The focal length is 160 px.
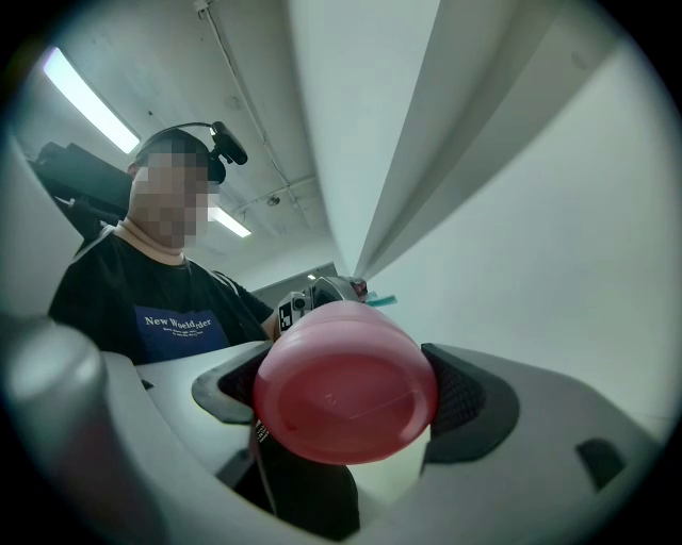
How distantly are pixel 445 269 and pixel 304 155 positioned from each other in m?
2.19

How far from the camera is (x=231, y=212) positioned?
2.35 meters

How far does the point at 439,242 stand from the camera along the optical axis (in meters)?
0.53

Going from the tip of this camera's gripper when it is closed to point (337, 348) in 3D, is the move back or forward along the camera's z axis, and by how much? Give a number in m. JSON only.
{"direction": "back", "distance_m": 0.022}

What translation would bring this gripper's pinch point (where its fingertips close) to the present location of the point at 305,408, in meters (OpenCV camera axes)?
(-0.018, 0.035, -0.026)

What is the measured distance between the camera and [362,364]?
0.08 meters

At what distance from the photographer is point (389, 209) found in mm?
621

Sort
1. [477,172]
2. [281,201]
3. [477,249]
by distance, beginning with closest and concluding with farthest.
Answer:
[477,172], [477,249], [281,201]

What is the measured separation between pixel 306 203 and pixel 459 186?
9.343 feet

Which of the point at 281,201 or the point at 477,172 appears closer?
the point at 477,172

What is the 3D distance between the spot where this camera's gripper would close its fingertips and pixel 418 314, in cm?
98.4

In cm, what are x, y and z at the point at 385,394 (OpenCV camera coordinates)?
(2.5, 7.9, 8.3)

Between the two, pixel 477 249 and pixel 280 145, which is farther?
pixel 280 145

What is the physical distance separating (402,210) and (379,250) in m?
0.58

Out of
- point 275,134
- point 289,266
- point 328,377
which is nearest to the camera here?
point 328,377

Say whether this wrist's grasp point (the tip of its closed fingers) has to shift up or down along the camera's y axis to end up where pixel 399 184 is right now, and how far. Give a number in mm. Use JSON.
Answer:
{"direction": "up", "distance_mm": 317}

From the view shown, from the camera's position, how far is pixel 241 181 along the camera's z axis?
197.6cm

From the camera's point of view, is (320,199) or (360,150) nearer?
(360,150)

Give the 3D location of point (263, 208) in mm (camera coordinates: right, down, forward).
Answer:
(-1461, -1080, 2614)

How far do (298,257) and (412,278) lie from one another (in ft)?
10.52

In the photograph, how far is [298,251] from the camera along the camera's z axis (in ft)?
12.17

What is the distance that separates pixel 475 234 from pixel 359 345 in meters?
0.46

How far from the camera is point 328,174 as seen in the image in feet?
3.93

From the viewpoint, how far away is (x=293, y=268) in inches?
143.77

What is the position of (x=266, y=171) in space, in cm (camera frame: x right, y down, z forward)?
(-116.2, -143.2, 204.7)

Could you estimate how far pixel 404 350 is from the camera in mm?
87

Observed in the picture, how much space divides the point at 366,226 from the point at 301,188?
2111 millimetres
